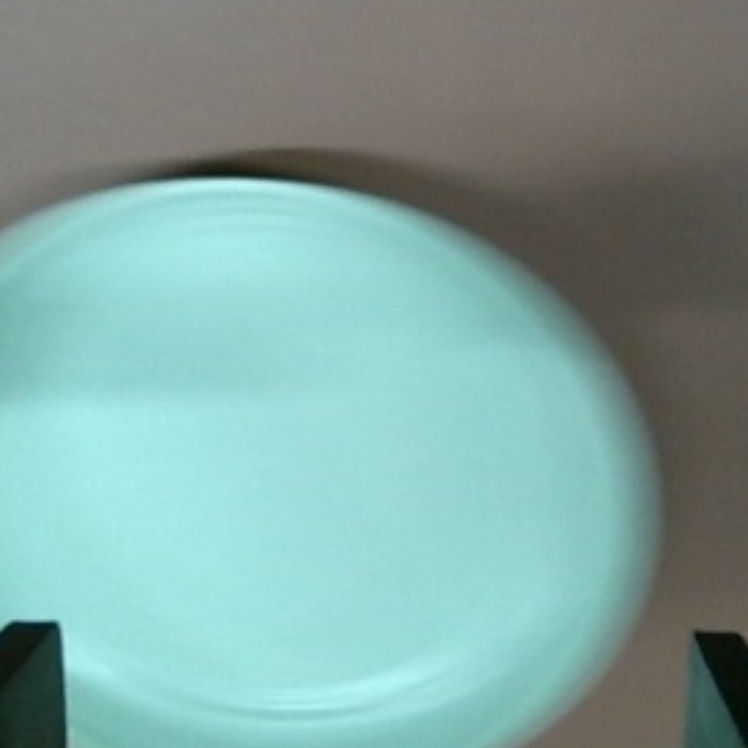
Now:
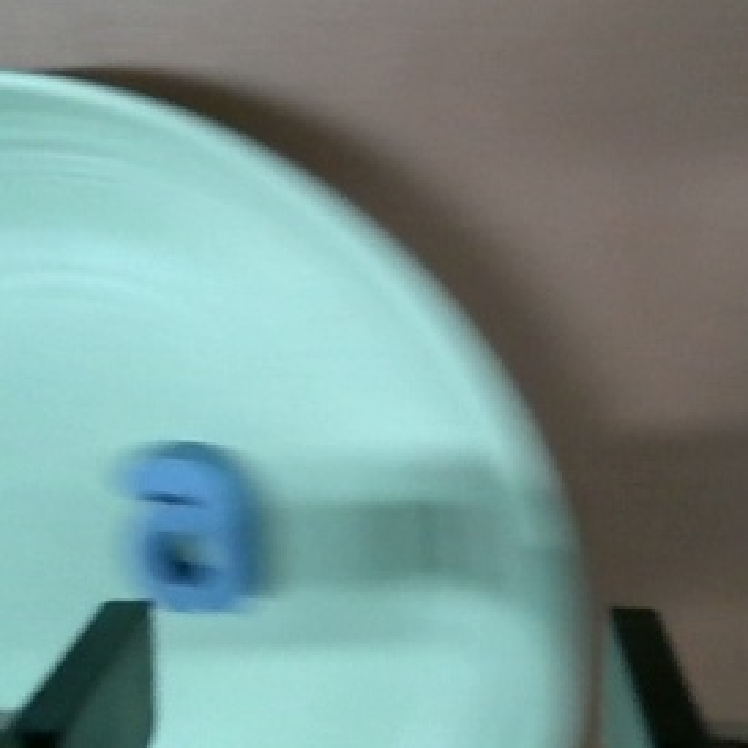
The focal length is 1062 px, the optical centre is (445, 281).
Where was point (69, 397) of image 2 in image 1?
[238, 376]
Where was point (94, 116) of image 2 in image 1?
[285, 199]
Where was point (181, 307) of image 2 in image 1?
[325, 313]
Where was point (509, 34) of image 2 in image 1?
[563, 126]
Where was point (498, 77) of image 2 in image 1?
[554, 155]
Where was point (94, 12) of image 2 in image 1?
[259, 107]
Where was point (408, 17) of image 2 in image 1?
[492, 114]
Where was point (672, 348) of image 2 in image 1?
[665, 328]
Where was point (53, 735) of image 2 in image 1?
on the gripper
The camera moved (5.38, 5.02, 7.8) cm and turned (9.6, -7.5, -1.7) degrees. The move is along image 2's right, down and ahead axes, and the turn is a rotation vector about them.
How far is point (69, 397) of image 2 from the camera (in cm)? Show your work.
In image 1: (238, 376)
Lens distortion: small
Without the rotation = (238, 376) rotated by (-9.6, 7.5, 1.7) degrees = (370, 553)
Parallax in x = 370 - 69 = 301 px
Pixels from centre = 370 - 445 = -75 px
Depth = (focal length * move right - pixels from centre * move ahead) / parallax = (1062 * 5.38 - (-75) * 7.8) / 301 = (5713.56 - (-585)) / 301 = 6298.56 / 301 = 20.9 cm
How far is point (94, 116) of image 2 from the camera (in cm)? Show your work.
In image 1: (285, 199)
Lens distortion: small
Without the rotation = (285, 199) rotated by (-9.6, 7.5, 1.7) degrees = (425, 375)
Parallax in x = 425 - 94 = 331 px
Pixels from centre = 425 - 445 = -20 px
Depth = (focal length * move right - pixels from centre * move ahead) / parallax = (1062 * 5.38 - (-20) * 7.8) / 331 = (5713.56 - (-156)) / 331 = 5869.56 / 331 = 17.7 cm
